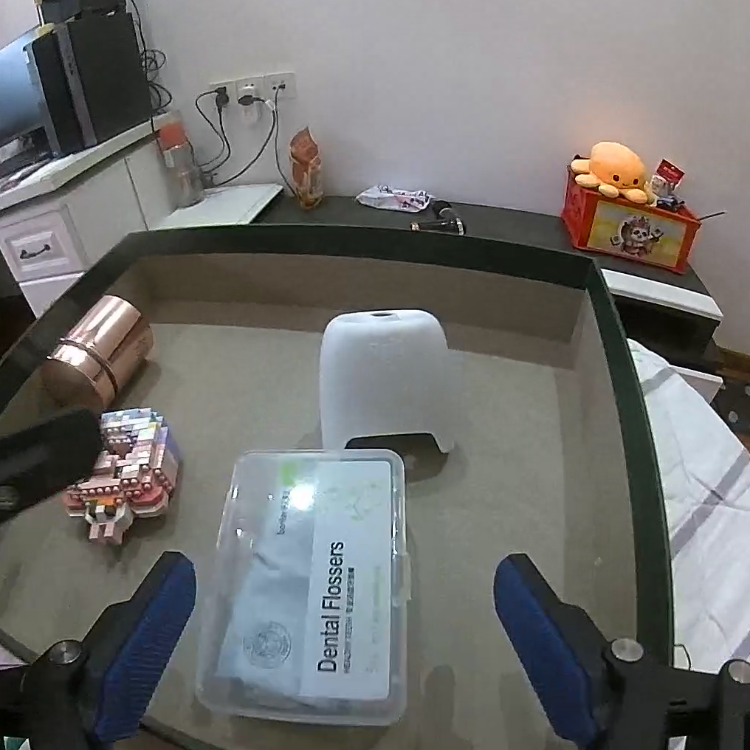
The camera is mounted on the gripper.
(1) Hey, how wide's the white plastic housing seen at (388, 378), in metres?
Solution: 0.055
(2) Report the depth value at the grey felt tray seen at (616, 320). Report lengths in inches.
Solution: 6.4
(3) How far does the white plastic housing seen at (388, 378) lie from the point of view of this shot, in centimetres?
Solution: 17.3
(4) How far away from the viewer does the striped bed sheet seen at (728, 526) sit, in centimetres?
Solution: 15.3
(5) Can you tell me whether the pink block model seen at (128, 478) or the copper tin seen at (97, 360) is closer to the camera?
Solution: pink block model
